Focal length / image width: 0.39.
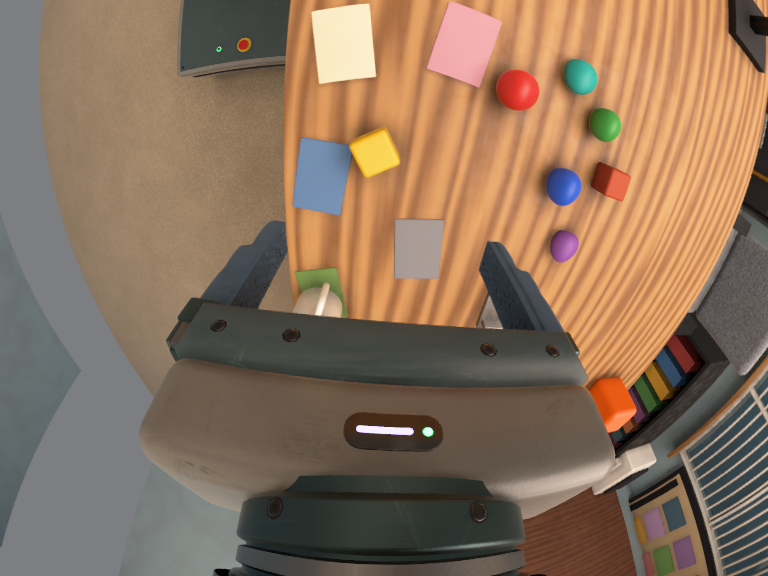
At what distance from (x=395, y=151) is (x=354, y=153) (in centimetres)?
5.2

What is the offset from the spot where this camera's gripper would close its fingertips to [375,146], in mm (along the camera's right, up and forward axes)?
(-12, 152, 182)

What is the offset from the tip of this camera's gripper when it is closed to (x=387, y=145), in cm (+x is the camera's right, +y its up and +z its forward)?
(0.3, 15.3, 18.1)

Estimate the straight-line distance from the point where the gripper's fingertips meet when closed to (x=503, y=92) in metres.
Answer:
0.30

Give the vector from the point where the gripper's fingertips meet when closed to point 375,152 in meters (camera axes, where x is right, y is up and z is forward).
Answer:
(-0.012, 0.146, 0.186)

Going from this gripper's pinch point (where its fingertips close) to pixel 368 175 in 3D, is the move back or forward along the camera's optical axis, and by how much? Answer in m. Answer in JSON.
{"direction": "forward", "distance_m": 0.205}

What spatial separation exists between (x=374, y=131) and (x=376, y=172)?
5.6cm

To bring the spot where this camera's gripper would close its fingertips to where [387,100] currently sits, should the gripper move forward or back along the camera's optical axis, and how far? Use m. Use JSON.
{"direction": "forward", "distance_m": 0.189}

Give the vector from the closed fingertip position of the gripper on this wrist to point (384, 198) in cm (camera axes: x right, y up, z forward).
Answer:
(0.0, 11.1, 27.6)

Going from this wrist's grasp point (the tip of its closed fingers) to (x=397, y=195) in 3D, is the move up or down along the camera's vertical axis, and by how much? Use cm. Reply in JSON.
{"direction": "up", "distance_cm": 11.5}

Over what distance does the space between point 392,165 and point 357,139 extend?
58mm

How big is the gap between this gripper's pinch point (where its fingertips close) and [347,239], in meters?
0.33

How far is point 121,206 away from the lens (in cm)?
116.4

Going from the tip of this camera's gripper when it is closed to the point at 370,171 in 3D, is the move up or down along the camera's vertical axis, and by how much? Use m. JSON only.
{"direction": "up", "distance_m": 0.125}

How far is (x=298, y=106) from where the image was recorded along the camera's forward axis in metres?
0.35

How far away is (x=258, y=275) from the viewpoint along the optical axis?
12.2cm

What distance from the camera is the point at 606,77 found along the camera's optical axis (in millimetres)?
291

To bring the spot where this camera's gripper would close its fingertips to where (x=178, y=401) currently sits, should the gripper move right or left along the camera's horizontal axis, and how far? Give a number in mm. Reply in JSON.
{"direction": "left", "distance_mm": 45}

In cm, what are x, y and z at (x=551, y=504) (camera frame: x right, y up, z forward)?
(4.4, -5.7, 5.6)

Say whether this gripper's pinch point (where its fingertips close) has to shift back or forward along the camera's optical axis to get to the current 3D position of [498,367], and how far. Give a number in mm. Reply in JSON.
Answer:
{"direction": "back", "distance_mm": 93}
